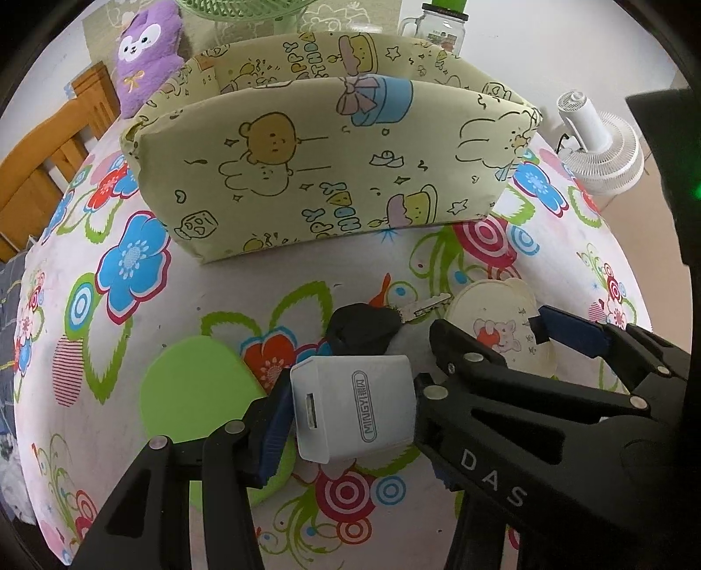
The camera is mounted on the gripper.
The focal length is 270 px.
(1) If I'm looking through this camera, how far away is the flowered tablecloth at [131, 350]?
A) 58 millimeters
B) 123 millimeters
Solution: B
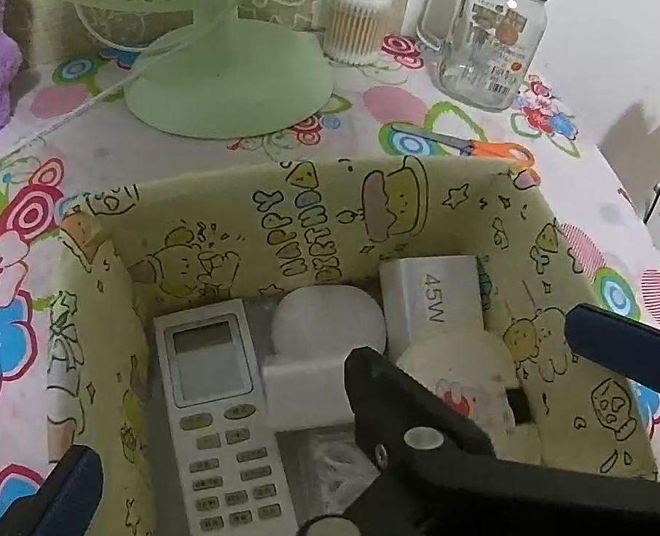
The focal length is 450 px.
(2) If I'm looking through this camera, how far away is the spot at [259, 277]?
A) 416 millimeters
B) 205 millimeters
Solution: B
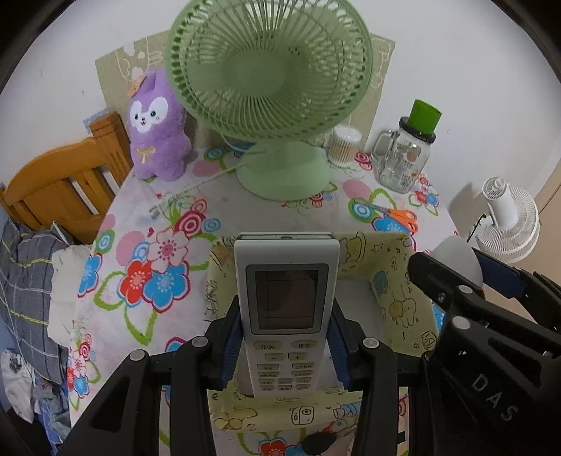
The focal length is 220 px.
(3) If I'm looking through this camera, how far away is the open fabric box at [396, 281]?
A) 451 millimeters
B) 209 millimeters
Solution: B
